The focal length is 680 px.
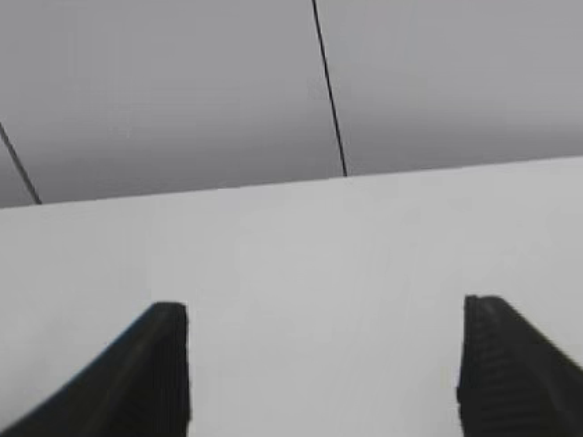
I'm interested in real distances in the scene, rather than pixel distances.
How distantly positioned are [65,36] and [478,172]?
0.451 meters

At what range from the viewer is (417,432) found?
0.469m

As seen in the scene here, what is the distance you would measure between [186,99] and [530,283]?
0.404 m

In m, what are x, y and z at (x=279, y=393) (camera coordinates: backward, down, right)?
(-0.521, 0.132, -0.009)

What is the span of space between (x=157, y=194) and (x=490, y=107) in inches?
15.14

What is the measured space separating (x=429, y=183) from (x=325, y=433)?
32.2 centimetres

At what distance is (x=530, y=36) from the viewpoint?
64.0 cm

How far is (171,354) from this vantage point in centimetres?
10.9

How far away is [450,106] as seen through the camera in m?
0.696

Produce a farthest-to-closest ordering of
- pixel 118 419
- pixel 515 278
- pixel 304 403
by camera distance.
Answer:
pixel 515 278 → pixel 304 403 → pixel 118 419

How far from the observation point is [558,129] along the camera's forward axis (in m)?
0.691

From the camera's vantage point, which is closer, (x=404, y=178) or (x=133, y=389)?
(x=133, y=389)

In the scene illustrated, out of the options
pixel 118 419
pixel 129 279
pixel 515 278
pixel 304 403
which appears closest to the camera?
pixel 118 419

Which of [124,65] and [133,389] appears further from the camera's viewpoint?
[124,65]

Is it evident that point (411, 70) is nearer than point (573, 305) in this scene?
No

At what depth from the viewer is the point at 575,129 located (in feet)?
2.256

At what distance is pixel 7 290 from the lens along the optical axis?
0.696 meters

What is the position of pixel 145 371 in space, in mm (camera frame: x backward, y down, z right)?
(-97, 21, -20)

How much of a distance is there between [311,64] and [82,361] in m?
0.355

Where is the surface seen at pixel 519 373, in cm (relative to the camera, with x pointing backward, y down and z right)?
(-9.0, 2.1, 3.0)

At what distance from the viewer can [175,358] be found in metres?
0.112

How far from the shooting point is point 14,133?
0.801 meters

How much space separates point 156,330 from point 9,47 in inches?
28.20
